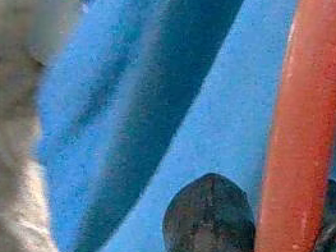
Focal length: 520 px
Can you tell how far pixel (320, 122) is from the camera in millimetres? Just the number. 70
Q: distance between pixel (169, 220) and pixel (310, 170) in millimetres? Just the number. 25
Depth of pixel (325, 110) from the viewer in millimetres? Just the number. 70
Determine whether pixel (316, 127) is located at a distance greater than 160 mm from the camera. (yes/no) no
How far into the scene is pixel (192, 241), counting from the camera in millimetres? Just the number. 69
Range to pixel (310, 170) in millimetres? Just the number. 69
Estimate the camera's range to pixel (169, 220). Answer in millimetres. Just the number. 82
